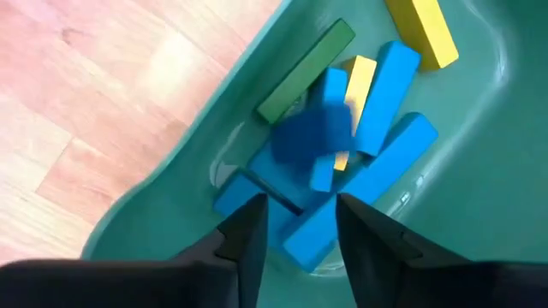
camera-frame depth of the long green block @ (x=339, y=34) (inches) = 6.7
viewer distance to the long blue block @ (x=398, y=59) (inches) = 7.2
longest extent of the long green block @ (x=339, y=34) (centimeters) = 7.8
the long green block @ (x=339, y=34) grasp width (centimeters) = 1.4
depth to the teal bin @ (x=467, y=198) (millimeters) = 192
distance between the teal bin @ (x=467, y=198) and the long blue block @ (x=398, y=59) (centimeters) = 10.7
